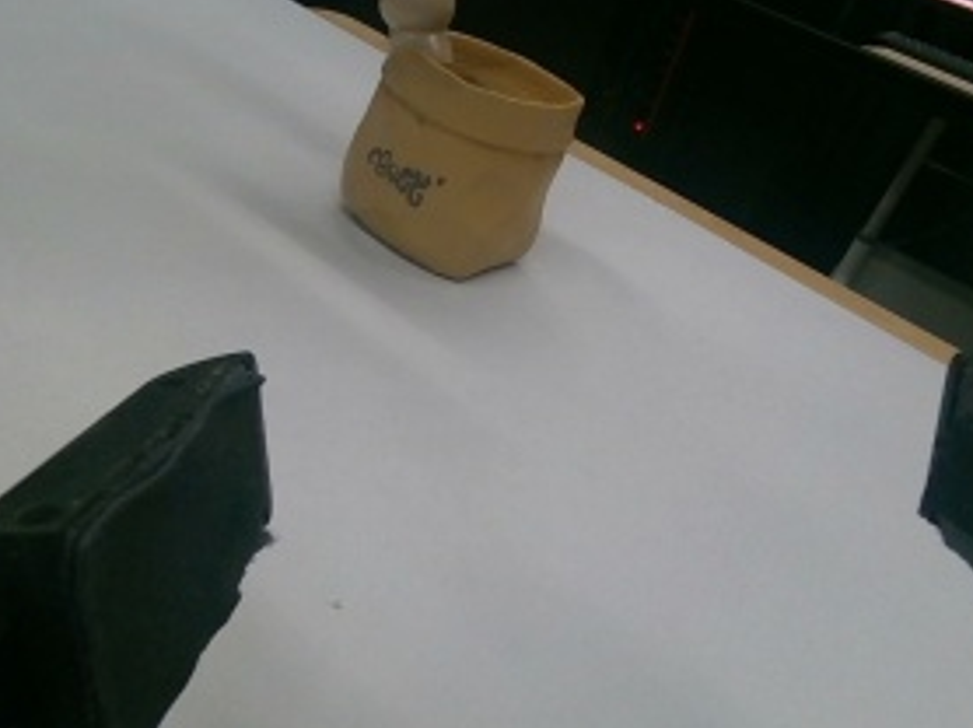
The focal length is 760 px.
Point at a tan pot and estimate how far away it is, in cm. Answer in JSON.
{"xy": [463, 159], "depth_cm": 27.8}
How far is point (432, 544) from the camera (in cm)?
19.0
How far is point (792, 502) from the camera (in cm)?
25.4
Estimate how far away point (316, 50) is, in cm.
50.8
